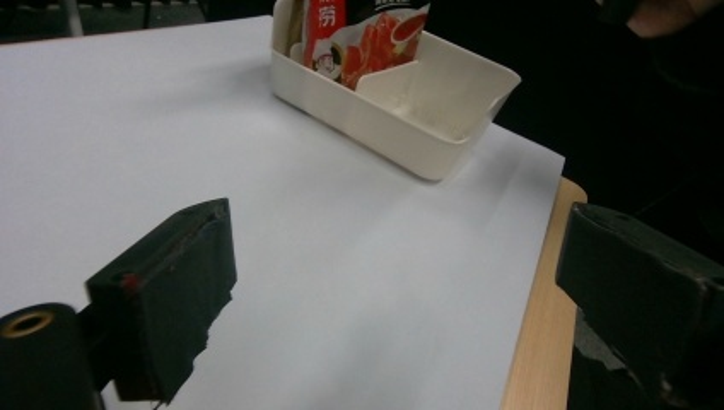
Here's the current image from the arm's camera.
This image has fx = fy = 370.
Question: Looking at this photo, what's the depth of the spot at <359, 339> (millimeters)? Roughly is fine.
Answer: 213mm.

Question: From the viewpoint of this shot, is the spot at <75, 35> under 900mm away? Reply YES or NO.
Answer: NO.

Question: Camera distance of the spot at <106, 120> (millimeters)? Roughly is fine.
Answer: 300mm.

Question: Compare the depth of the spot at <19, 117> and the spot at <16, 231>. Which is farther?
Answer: The spot at <19, 117>.

